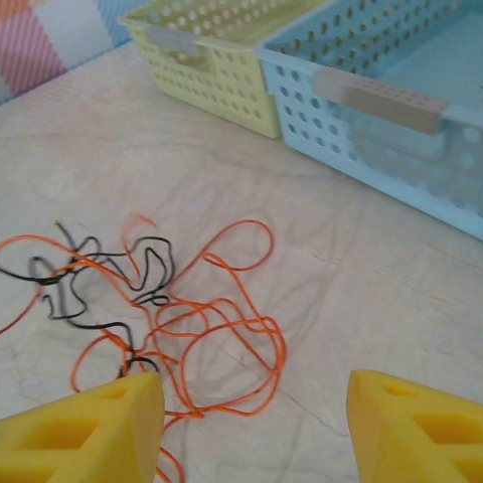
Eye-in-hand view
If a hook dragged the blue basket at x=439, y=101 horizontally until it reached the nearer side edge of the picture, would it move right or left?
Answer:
right
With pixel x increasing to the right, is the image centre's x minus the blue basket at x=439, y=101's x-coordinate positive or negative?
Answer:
negative
